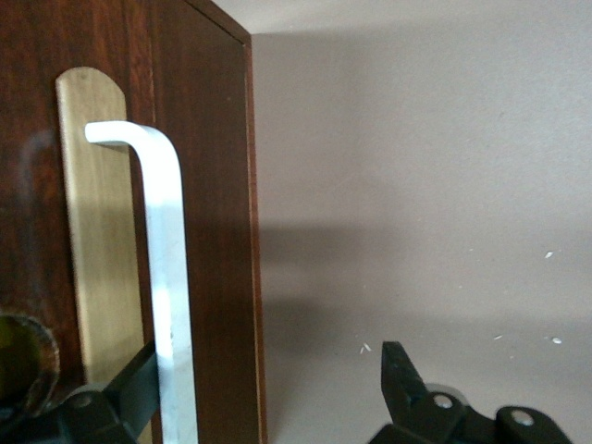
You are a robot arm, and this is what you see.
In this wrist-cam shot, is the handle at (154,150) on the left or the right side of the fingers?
Left.
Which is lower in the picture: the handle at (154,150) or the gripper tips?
The gripper tips.
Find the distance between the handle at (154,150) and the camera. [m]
Roughly 0.123 metres.
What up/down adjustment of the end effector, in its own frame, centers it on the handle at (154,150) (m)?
Up 0.092 metres.
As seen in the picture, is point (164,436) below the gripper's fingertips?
Yes.
